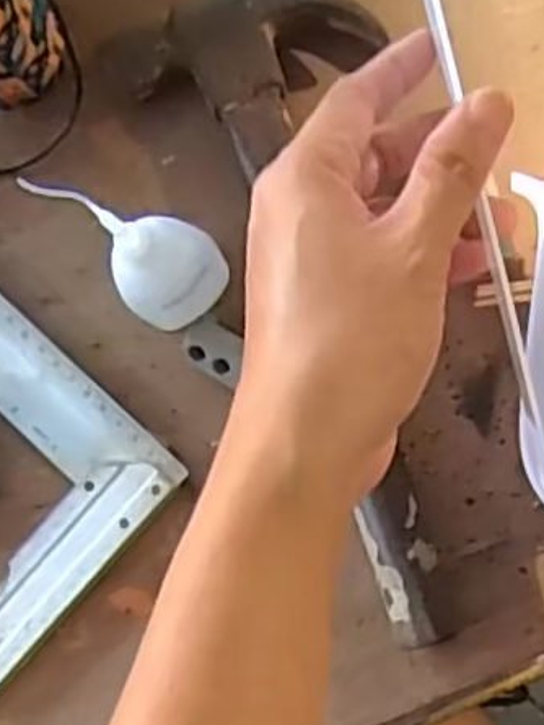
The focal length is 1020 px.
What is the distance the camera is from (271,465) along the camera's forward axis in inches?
11.47

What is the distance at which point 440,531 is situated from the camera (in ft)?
1.423

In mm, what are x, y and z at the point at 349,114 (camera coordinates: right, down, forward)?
(26, -81, 355)

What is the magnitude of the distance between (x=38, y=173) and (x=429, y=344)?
0.248 meters

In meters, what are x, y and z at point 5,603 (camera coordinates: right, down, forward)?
(-0.120, 0.108, 0.451)

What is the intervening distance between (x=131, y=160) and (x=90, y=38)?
0.061 metres

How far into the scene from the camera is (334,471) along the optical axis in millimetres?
299

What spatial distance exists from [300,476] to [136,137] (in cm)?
25.4

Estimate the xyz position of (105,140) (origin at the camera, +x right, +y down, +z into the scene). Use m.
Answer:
(-0.077, -0.100, 0.494)

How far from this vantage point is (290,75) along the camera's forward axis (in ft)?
1.563

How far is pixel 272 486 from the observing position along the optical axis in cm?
29.0

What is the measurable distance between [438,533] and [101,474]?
0.496ft

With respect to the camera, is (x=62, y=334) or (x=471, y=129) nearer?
(x=471, y=129)

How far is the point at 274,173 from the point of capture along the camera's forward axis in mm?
339

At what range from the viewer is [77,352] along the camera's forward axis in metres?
0.481

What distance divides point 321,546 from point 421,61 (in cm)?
17.9

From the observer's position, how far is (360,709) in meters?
0.428

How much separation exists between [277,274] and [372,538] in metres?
0.146

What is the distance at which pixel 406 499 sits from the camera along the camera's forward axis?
41.7 centimetres
